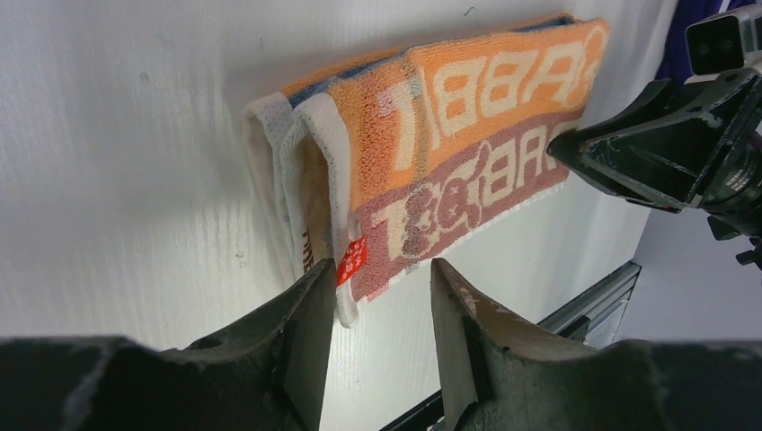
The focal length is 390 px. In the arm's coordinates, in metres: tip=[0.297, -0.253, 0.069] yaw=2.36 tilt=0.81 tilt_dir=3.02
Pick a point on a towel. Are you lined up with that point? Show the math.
Towel: pixel (411, 136)
Where the gripper would land, going straight down: (336, 236)
Error right in the image ≈ 0.048 m
Error up in the image ≈ 0.037 m
Image right, in the arm's axes = (cos(yaw), sin(yaw)) = (cos(2.36), sin(2.36)) = (-0.710, 0.704)
Image up, in the arm's axes = (-sin(yaw), cos(yaw)) = (-0.704, -0.710)
Move = error right × image right + error up × image up = 0.048 × (-0.710, 0.704) + 0.037 × (-0.704, -0.710) = (-0.060, 0.008) m
Goal = tip + move = (0.297, -0.253) + (-0.060, 0.008) = (0.237, -0.245) m
Distance to move = √((-0.060)² + 0.008²) = 0.061 m
Lined up (within 0.02 m)? 0.061 ≥ 0.02, so no
